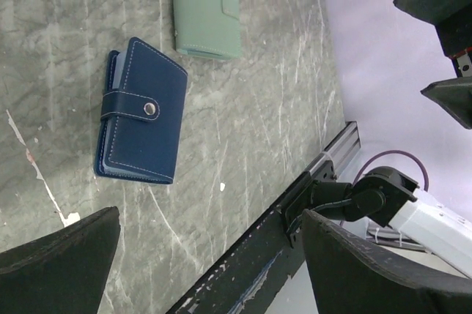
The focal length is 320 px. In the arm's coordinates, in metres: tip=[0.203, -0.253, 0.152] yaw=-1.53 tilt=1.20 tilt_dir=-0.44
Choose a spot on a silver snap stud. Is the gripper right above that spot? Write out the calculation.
Silver snap stud: pixel (150, 107)
Where the gripper would land: (71, 208)
Error right in the picture ≈ 0.041 m
Error up in the picture ≈ 0.080 m
Picture right, in the arm's axes = (cos(yaw), sin(yaw)) = (cos(-1.53), sin(-1.53)) = (0.041, -0.999)
Picture up, in the arm's axes = (-sin(yaw), cos(yaw)) = (0.999, 0.041)
Move = error right × picture right + error up × picture up = 0.041 × (0.041, -0.999) + 0.080 × (0.999, 0.041) = (0.082, -0.038) m
Goal = tip + move = (0.203, -0.253) + (0.082, -0.038) = (0.285, -0.291) m
Length of the move = √(0.082² + (-0.038)²) = 0.090 m
Lined up (within 0.02 m)? 0.090 ≥ 0.02, so no
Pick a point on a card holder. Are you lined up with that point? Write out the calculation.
Card holder: pixel (146, 78)
Where the gripper would land: (71, 208)
Error right in the picture ≈ 0.038 m
Error up in the picture ≈ 0.105 m
Picture right, in the arm's axes = (cos(yaw), sin(yaw)) = (cos(-1.53), sin(-1.53)) = (0.041, -0.999)
Picture up, in the arm's axes = (-sin(yaw), cos(yaw)) = (0.999, 0.041)
Move = error right × picture right + error up × picture up = 0.038 × (0.041, -0.999) + 0.105 × (0.999, 0.041) = (0.106, -0.034) m
Goal = tip + move = (0.203, -0.253) + (0.106, -0.034) = (0.309, -0.287) m
Length of the move = √(0.106² + (-0.034)²) = 0.111 m
Lined up (within 0.02 m)? 0.111 ≥ 0.02, so no
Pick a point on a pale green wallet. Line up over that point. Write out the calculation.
Pale green wallet: pixel (206, 17)
Where the gripper would land: (71, 208)
Error right in the picture ≈ 0.105 m
Error up in the picture ≈ 0.188 m
Picture right, in the arm's axes = (cos(yaw), sin(yaw)) = (cos(-1.53), sin(-1.53)) = (0.041, -0.999)
Picture up, in the arm's axes = (-sin(yaw), cos(yaw)) = (0.999, 0.041)
Move = error right × picture right + error up × picture up = 0.105 × (0.041, -0.999) + 0.188 × (0.999, 0.041) = (0.192, -0.097) m
Goal = tip + move = (0.203, -0.253) + (0.192, -0.097) = (0.395, -0.350) m
Length of the move = √(0.192² + (-0.097)²) = 0.215 m
Already lined up (within 0.02 m)? 0.215 ≥ 0.02, so no
